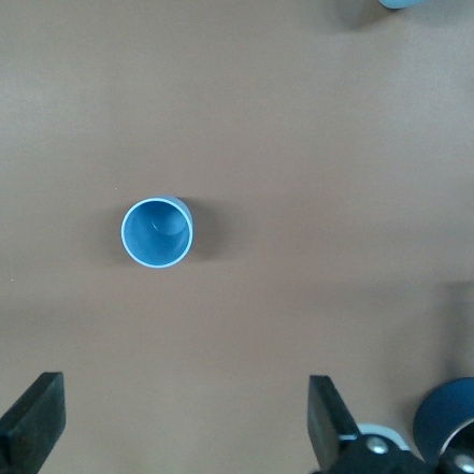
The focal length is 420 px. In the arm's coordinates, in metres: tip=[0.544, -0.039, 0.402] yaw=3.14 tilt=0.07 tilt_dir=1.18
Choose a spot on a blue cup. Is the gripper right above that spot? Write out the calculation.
Blue cup: at (158, 224)
Where the gripper would land: (214, 224)
Offset right in the picture ≈ -0.074 m
Offset up in the picture ≈ 0.003 m
Picture right, in the arm's axes = (cos(yaw), sin(yaw)) = (cos(3.14), sin(3.14)) = (-1.000, 0.002)
Picture up, in the arm's axes = (-sin(yaw), cos(yaw)) = (-0.002, -1.000)
Move = offset right * picture right + offset up * picture up = -0.074 * (-1.000, 0.002) + 0.003 * (-0.002, -1.000) = (0.074, -0.003) m
Goal = tip + move = (0.544, -0.039) + (0.074, -0.003) = (0.618, -0.042) m
Distance to move = sqrt(0.074^2 + (-0.003)^2) = 0.074 m
Lined up (within 0.02 m)? 0.074 >= 0.02, so no
